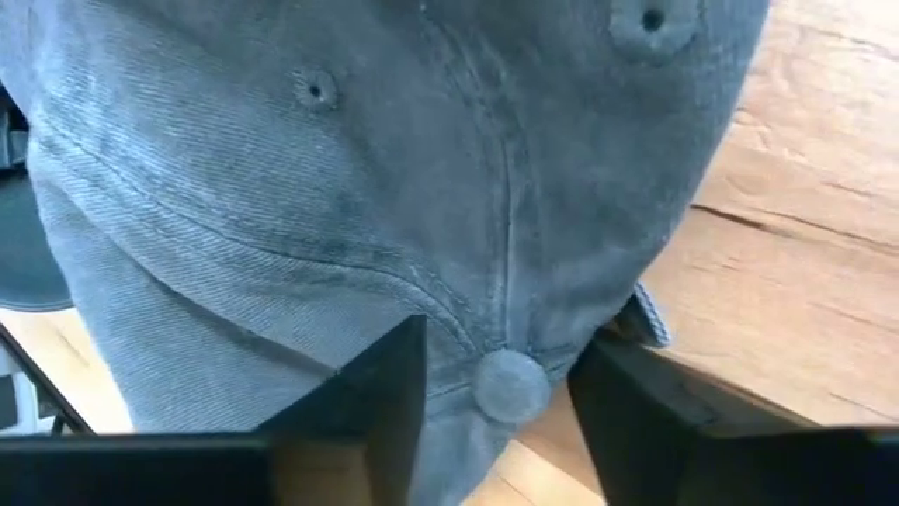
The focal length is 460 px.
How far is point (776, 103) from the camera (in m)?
0.082
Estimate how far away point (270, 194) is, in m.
0.093
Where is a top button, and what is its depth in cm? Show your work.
Location: (509, 387)
Opposite edges: (476, 374), (549, 403)
Size in the image = √((549 - 476)² + (403 - 374)²) = 79 px
True size ≈ 1.7 cm
Distance from the camera = focal length · true size / size in the image = 460 · 1.7 / 79 = 9.9 cm
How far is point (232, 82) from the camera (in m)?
0.090
